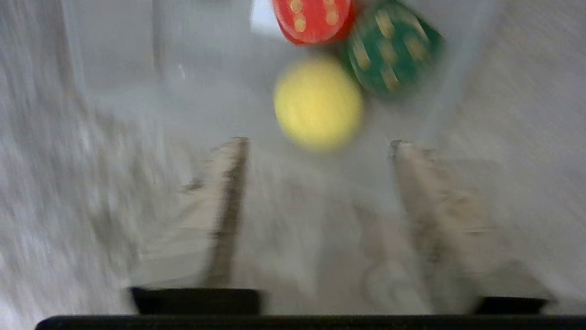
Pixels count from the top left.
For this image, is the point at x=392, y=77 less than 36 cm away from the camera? yes
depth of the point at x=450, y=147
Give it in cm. approx. 24.2 cm
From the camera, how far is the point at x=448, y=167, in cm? approx. 24.8 cm
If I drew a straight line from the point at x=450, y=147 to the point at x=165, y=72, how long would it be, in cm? approx. 28.4 cm
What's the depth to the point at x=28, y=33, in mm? approx. 350 mm
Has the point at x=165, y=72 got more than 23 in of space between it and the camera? no
